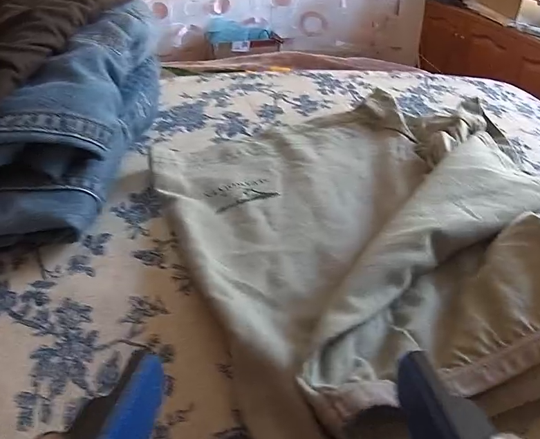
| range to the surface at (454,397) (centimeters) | 8.1 |
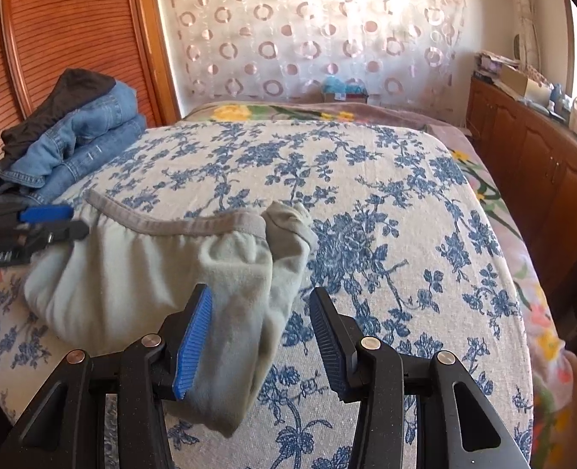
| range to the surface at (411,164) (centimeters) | 27.0 |
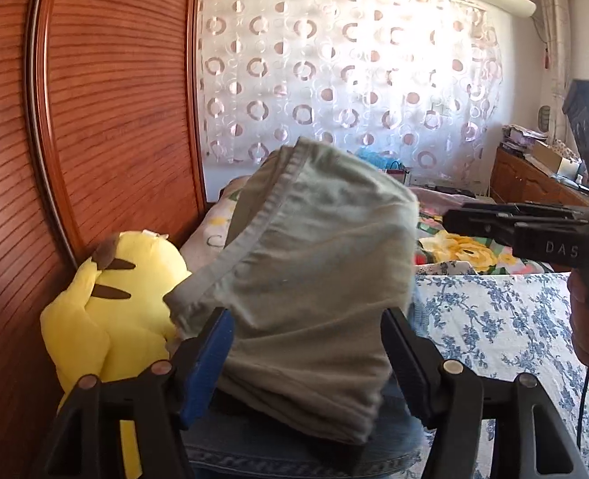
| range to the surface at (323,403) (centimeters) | 10.8 |
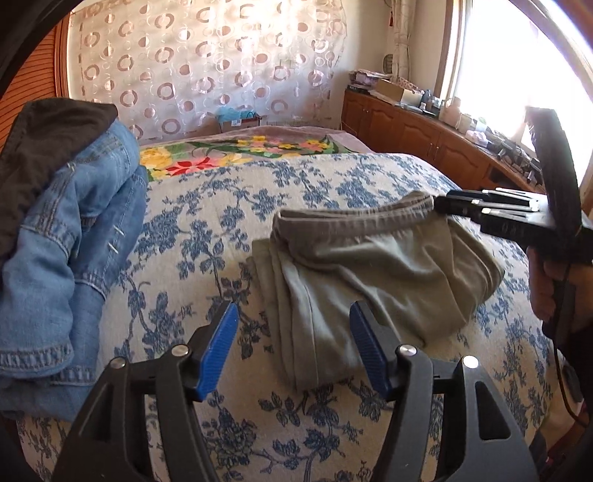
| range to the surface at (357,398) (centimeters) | 11.1 |
